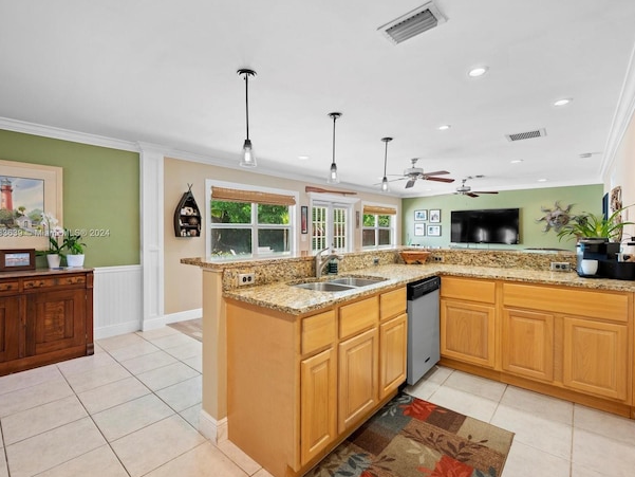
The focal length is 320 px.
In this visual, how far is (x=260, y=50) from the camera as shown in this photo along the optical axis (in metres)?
1.99

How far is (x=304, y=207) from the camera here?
252 inches

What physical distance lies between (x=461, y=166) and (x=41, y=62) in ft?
18.2

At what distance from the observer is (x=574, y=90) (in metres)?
2.59

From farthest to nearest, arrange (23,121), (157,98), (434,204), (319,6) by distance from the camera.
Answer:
(434,204) → (23,121) → (157,98) → (319,6)

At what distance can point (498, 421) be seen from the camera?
7.23 feet

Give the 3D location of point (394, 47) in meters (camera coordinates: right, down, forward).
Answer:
(0.47, -1.17, 1.97)

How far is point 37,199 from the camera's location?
3328mm

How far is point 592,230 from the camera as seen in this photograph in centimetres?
268

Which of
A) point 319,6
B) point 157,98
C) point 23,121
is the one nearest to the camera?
point 319,6

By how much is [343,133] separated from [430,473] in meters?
3.16

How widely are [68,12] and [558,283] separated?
3.49 meters

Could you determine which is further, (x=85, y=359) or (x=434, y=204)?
(x=434, y=204)

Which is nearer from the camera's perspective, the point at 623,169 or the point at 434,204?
the point at 623,169

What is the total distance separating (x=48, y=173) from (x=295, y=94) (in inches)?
112

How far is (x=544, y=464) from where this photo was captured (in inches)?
71.1

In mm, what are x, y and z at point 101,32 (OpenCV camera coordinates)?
(-1220, -1166, 1790)

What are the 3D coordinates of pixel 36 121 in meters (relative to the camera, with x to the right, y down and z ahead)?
(-2.84, -1.19, 3.20)

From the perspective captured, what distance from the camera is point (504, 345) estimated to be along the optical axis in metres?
2.67

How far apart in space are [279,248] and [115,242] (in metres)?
2.75

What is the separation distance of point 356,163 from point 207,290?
3874 millimetres

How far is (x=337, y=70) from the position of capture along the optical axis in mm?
2248

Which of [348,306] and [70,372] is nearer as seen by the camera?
[348,306]
